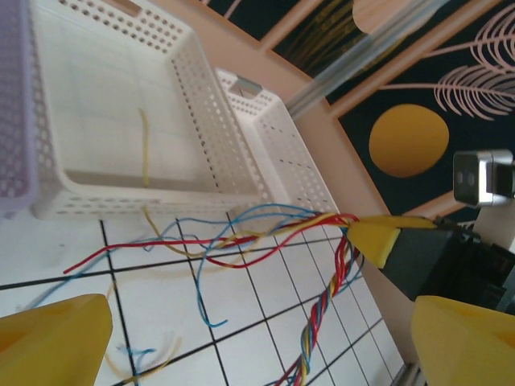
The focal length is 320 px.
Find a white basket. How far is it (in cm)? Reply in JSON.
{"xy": [290, 173], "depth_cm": 67.3}
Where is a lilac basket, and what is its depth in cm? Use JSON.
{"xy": [18, 174], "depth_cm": 22.9}
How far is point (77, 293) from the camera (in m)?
0.28
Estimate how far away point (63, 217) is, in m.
0.30
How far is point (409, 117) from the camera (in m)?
0.77
